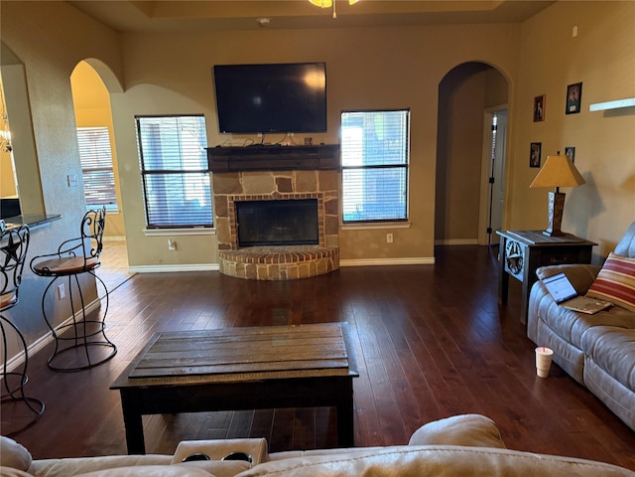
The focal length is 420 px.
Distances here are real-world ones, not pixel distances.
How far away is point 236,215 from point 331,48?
2353 millimetres

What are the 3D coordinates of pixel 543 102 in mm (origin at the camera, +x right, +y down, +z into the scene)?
(2462, -1477, 4602)

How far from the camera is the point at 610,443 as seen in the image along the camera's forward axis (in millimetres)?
2094

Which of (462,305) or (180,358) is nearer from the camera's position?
(180,358)

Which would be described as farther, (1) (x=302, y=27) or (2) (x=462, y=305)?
(1) (x=302, y=27)

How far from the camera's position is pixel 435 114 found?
525cm

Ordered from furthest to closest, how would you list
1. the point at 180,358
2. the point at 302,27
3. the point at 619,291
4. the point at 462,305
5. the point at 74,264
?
1. the point at 302,27
2. the point at 462,305
3. the point at 74,264
4. the point at 619,291
5. the point at 180,358

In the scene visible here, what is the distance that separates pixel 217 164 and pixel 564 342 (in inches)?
160

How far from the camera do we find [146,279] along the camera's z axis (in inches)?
206

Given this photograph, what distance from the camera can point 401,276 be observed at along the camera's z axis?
5055 millimetres

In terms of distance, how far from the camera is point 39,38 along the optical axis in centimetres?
351

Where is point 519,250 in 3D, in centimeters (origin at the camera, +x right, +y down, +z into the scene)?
(172, 11, 360)

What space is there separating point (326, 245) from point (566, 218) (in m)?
2.69

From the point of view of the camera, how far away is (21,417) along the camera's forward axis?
8.09 feet

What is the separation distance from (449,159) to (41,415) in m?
5.78

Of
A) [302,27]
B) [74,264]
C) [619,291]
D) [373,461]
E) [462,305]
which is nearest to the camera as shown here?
[373,461]

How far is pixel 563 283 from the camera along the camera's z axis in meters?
2.88

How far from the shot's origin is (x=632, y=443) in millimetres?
2094

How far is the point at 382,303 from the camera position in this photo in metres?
4.17

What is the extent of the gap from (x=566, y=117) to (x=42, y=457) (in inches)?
194

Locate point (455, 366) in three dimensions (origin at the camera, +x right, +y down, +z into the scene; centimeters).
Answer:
(95, 88, 291)

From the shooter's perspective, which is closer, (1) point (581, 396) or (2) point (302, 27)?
(1) point (581, 396)

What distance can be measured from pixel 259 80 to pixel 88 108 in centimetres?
416
